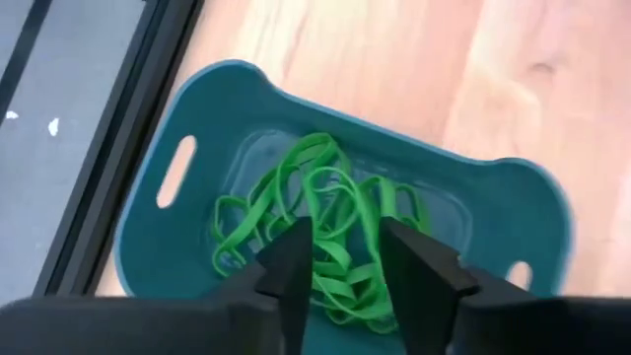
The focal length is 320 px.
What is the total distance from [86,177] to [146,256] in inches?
2.89

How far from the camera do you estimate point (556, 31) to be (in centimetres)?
17.1

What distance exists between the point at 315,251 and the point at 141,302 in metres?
0.120

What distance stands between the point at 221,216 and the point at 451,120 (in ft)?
0.432

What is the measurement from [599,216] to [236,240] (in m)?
0.183

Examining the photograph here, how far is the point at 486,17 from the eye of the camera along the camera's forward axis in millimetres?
175

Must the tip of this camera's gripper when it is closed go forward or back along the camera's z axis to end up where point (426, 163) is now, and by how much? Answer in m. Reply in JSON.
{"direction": "forward", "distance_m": 0.037}

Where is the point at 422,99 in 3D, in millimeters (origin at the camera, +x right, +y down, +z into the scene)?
(57, -44, 173)

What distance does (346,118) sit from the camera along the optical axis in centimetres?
13.8

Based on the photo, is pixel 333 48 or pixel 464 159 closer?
pixel 464 159

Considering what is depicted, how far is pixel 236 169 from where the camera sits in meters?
0.170

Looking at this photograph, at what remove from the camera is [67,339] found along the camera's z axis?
0.036 m

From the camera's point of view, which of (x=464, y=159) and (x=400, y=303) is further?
(x=464, y=159)

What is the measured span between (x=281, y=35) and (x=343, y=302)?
0.486ft

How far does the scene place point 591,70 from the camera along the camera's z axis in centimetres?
16.8

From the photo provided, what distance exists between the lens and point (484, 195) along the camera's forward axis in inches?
5.67

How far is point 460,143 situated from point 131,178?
17.9 centimetres

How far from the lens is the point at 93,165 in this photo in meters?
0.165

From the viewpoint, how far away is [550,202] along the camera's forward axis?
0.362 feet

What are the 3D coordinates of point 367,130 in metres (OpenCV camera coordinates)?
(0.021, -0.022, 0.140)

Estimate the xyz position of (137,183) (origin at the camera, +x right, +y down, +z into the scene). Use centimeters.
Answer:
(-6.8, 0.1, 11.9)

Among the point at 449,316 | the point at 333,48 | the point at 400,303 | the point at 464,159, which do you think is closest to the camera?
the point at 449,316

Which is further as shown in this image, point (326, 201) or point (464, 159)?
point (326, 201)

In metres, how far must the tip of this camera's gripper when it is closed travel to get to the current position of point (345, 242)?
0.042

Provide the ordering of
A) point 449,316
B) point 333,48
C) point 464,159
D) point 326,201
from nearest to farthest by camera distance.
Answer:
point 449,316 → point 464,159 → point 326,201 → point 333,48

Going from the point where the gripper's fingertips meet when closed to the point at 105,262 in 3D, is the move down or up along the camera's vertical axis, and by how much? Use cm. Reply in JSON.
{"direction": "down", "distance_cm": 2.7}

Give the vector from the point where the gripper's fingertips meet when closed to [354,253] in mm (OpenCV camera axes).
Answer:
(8, 17, 47)
